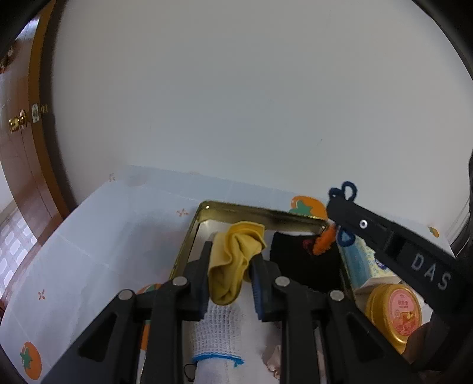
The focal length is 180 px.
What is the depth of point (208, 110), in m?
0.323
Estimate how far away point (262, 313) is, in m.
0.066
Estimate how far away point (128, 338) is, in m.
0.045
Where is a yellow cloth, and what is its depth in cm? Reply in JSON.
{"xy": [233, 248], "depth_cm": 9.8}
